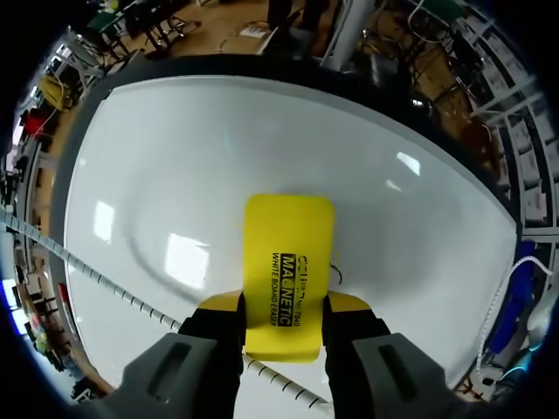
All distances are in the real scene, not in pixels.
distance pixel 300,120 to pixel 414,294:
19.8 cm
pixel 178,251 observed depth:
13.4 cm
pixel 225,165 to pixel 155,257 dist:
10.5 cm
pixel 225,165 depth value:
13.8 cm
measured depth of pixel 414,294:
13.7 cm
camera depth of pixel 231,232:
13.6 cm
